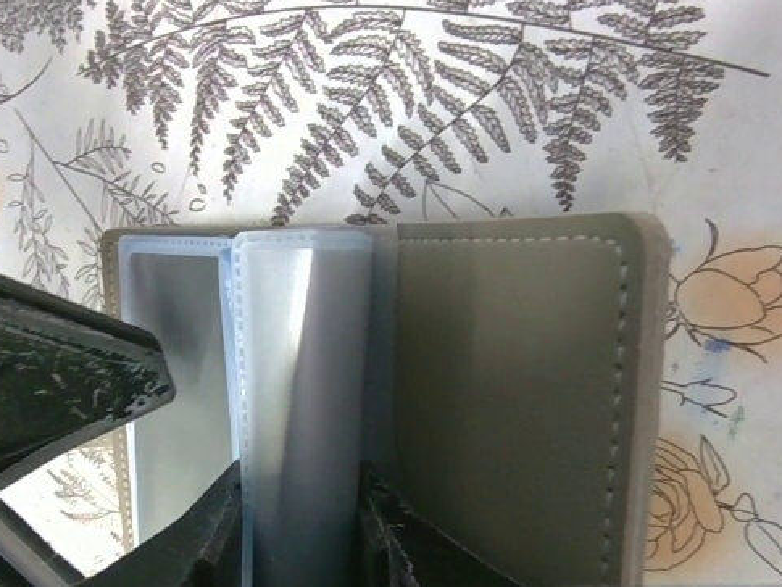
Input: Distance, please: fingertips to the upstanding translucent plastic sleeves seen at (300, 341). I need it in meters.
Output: ~0.050 m.
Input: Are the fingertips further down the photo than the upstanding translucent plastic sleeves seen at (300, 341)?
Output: Yes.
